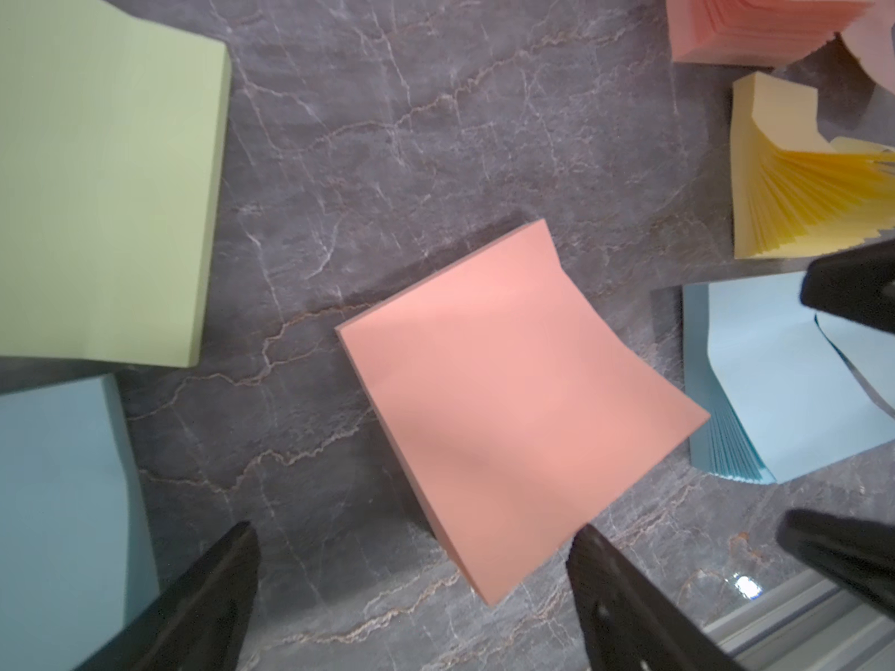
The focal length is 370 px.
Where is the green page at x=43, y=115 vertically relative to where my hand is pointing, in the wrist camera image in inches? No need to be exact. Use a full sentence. Measured in the wrist cam image, the green page at x=43, y=115's vertical distance from the end effector's aim line is 4 inches up.
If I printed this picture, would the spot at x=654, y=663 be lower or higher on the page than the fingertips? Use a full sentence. The spot at x=654, y=663 is lower in the picture.
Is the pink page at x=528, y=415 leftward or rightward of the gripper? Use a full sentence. Horizontally, the pink page at x=528, y=415 is offset from the gripper to the right.
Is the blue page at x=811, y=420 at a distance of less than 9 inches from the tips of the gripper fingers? yes
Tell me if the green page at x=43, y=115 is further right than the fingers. no
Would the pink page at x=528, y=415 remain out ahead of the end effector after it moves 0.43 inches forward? yes
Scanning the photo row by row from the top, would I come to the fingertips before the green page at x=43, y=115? No.
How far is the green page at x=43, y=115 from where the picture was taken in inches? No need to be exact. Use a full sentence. From where the picture was taken, the green page at x=43, y=115 is about 3 inches away.
